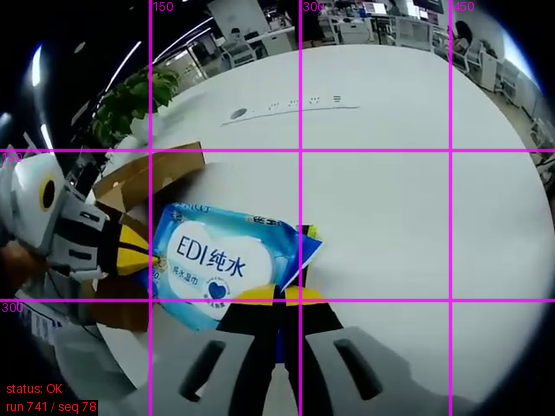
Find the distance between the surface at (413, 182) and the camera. 15.7 centimeters.
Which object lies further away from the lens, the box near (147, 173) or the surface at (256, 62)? The surface at (256, 62).
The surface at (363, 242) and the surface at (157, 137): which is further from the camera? The surface at (157, 137).
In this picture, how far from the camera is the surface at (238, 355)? 4.6 centimeters.
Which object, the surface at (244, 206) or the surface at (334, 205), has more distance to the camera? The surface at (244, 206).
